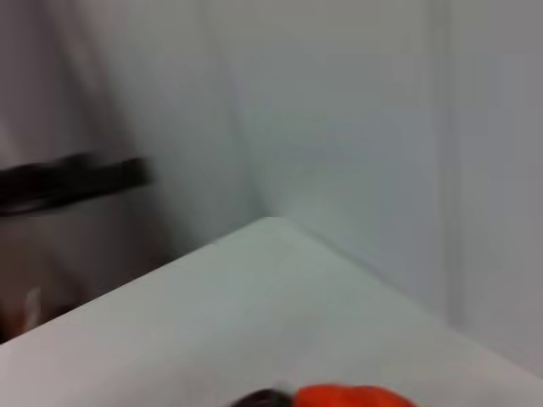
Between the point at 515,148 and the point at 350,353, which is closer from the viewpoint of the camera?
the point at 515,148

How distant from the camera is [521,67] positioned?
1.172 ft

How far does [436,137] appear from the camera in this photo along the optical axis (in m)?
0.453

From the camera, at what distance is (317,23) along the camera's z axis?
52.5cm

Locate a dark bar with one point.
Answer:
[75, 177]

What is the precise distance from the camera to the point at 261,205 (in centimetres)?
85.0

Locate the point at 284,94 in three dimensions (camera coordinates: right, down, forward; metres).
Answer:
(0.009, -0.137, 0.640)

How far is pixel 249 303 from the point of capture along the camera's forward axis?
26.16 inches

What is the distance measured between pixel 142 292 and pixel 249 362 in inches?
9.54

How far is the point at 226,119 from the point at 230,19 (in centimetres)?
18.4

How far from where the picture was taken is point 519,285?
44.2 centimetres

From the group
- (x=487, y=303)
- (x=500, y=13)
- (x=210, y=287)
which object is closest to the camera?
(x=500, y=13)

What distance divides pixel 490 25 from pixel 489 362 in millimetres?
313

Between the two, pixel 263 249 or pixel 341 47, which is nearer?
pixel 341 47

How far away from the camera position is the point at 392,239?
577 millimetres

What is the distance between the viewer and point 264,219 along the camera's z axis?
842mm

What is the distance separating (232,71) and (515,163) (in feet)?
1.479

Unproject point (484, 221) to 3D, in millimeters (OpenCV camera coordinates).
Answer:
(179, 15, 448)

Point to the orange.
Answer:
[352, 395]
